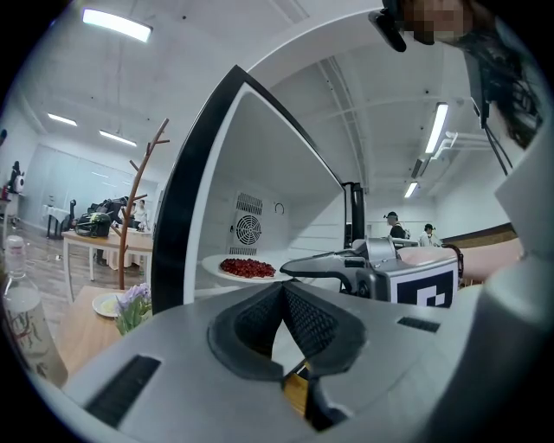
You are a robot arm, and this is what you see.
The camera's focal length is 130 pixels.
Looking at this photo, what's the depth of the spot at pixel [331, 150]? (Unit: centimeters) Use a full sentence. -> The camera sees the spot at pixel [331, 150] at a depth of 292.9 cm.
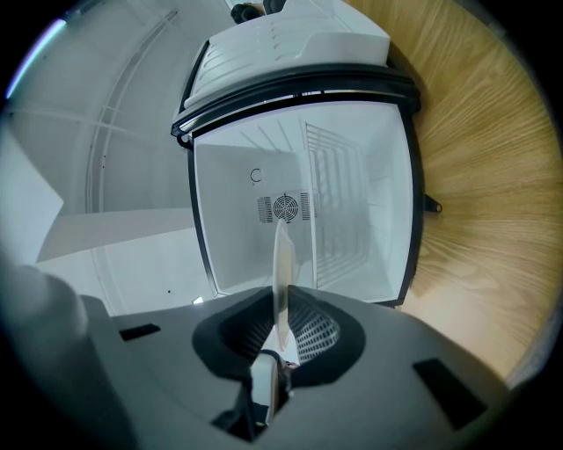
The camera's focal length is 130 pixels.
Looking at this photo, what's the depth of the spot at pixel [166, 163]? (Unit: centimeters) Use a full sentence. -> The camera sees the spot at pixel [166, 163] at a depth of 189.1 cm.
